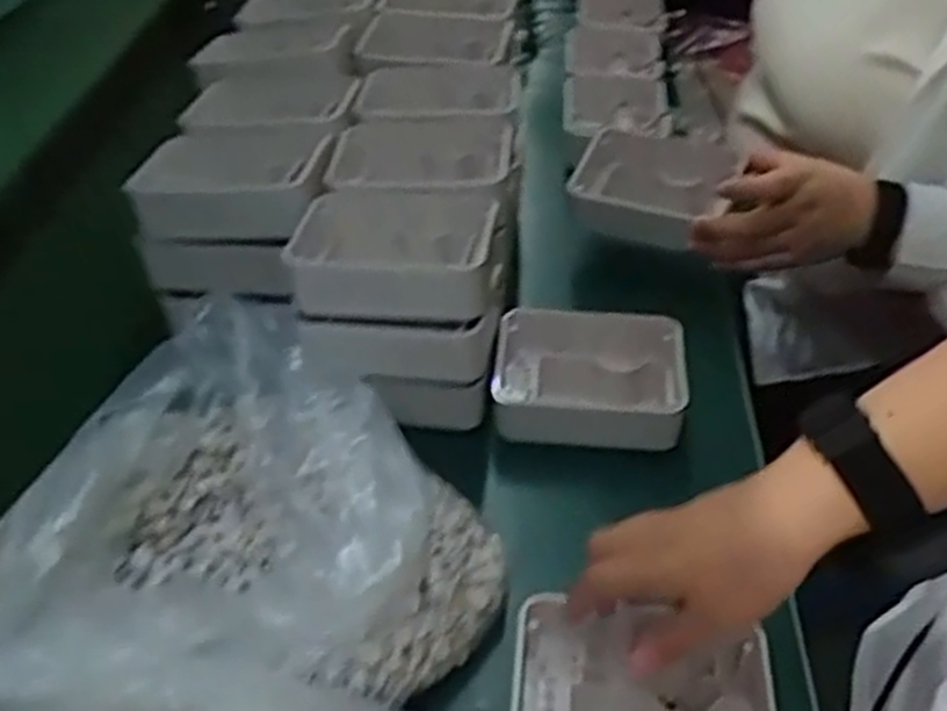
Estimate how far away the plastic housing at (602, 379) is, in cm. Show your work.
Edge pixels: (492, 379), (688, 379)
True size ≈ 13.9 cm
Apparent size = 688 - 492 = 196 px
Focal length ≈ 920 px
Depth = focal length × true size / apparent size = 920 × 13.9 / 196 = 65.2 cm
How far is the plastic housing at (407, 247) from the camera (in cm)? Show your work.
Edge pixels: (282, 254), (507, 254)
True size ≈ 15.0 cm
Apparent size = 507 - 282 = 225 px
Depth = focal length × true size / apparent size = 920 × 15.0 / 225 = 61.3 cm
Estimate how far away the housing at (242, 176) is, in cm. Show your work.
Edge pixels: (123, 186), (321, 185)
True size ≈ 14.5 cm
Apparent size = √((321 - 123)² + (186 - 185)²) = 198 px
Depth = focal length × true size / apparent size = 920 × 14.5 / 198 = 67.4 cm
